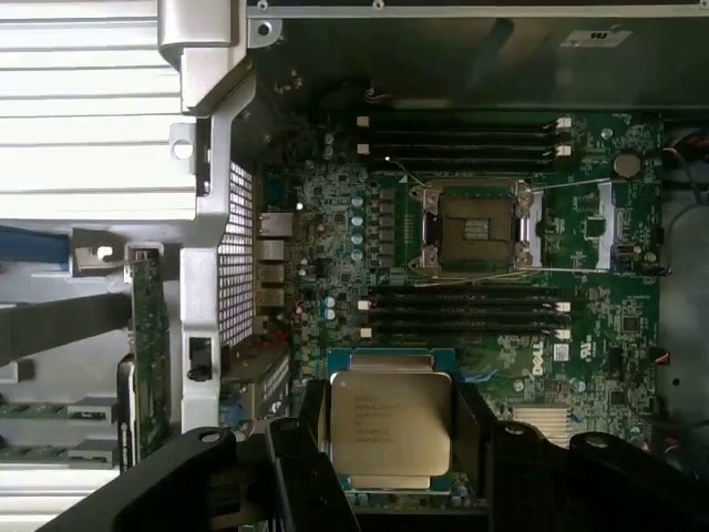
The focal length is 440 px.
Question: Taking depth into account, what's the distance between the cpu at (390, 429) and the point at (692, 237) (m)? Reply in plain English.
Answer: The 3D distance between the cpu at (390, 429) and the point at (692, 237) comes to 0.337 m.

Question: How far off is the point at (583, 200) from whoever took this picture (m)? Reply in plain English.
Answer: From the lens, the point at (583, 200) is about 0.336 m away.

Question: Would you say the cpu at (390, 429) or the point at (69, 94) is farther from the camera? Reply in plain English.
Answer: In terms of distance to the camera, between the cpu at (390, 429) and the point at (69, 94) the larger belongs to the point at (69, 94).

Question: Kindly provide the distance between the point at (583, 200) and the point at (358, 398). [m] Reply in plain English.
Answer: The actual distance between the point at (583, 200) and the point at (358, 398) is close to 0.281 m.

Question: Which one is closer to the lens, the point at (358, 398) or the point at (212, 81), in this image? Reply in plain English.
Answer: For the point at (358, 398) versus the point at (212, 81), closer to the camera is the point at (358, 398).

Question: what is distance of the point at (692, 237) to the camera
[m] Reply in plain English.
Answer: The point at (692, 237) appears at a camera distance of 0.342 m.

